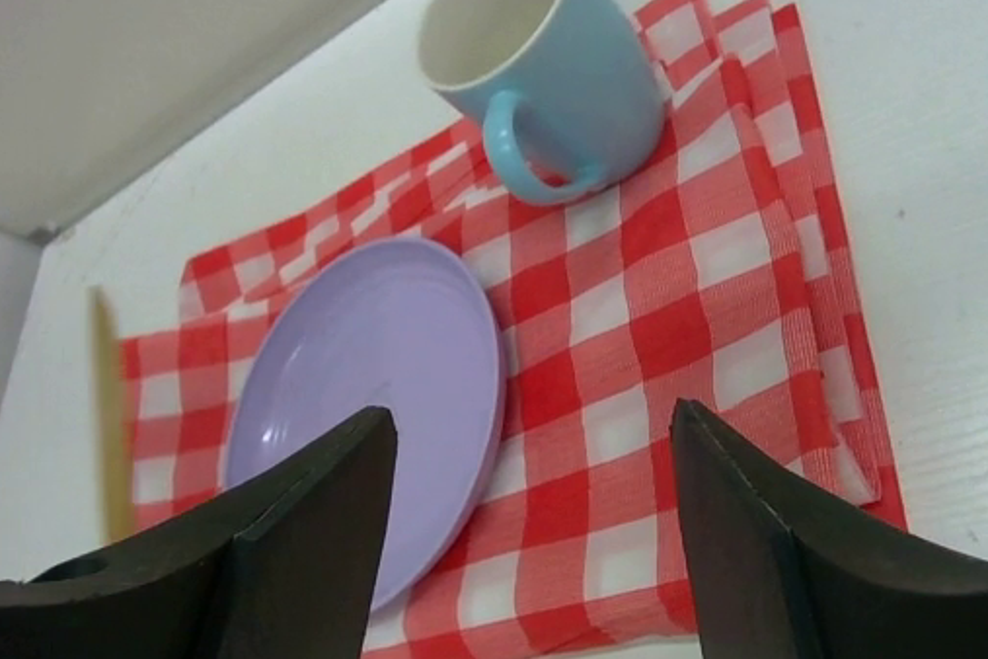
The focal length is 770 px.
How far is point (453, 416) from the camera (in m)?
0.372
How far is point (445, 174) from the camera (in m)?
0.444
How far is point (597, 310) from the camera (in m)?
0.341
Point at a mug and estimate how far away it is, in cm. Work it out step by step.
Position in the image: (546, 53)
Endpoints: (470, 119), (621, 9)
Apparent size = √((621 - 470)² + (119 - 9)²) = 187 px
Physical size ≈ 7.7 cm
Depth = focal length · physical size / apparent size = 770 · 7.7 / 187 = 31.7 cm
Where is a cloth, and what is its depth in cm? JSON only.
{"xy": [712, 297], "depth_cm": 30.6}
